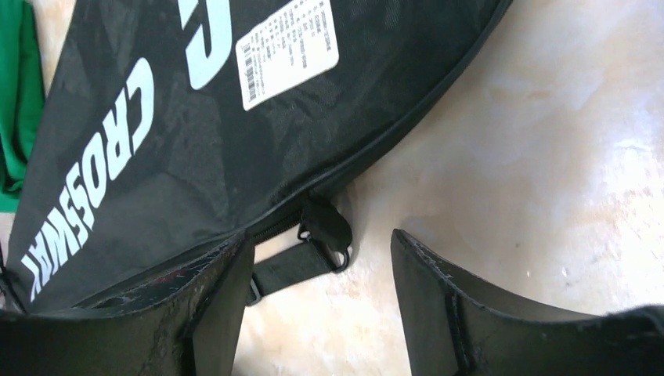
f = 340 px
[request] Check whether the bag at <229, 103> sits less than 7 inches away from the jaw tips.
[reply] yes
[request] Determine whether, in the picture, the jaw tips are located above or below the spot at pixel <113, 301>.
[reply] above
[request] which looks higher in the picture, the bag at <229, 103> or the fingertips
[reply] the bag at <229, 103>
